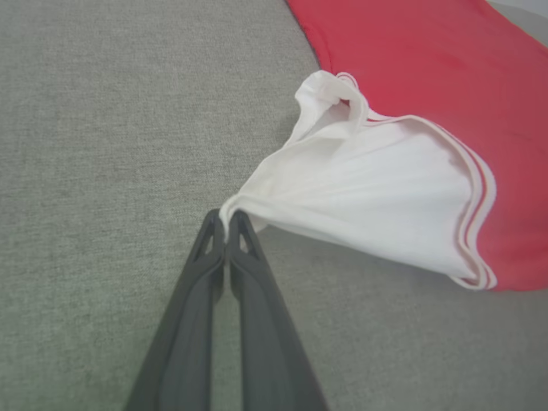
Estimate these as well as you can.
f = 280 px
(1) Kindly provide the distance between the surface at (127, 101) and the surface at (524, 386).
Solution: Estimated: 27.4cm.
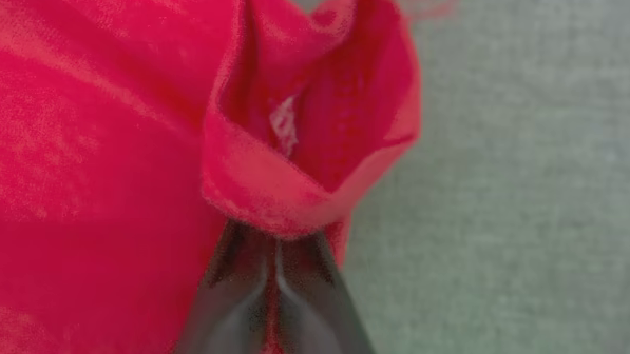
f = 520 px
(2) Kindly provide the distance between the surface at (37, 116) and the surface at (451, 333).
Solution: Estimated: 9.4cm.
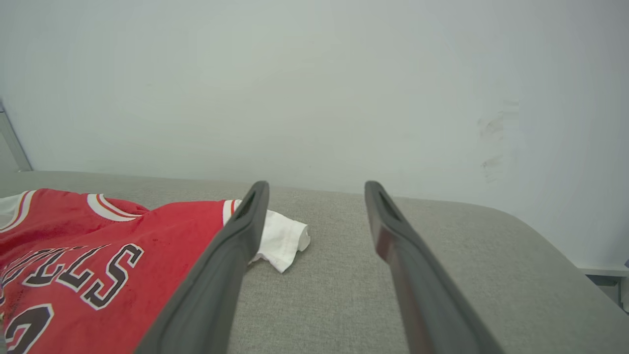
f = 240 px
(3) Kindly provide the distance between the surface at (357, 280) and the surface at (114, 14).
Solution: Estimated: 75.3cm.
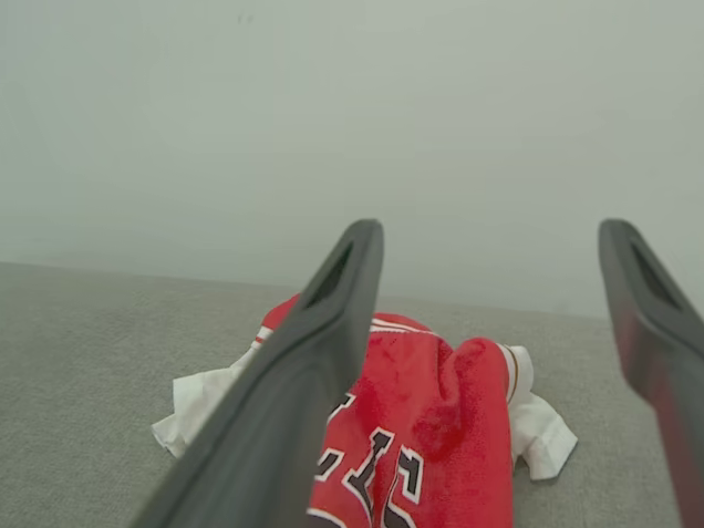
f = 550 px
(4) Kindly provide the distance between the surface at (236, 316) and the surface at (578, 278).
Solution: Estimated: 40.0cm.
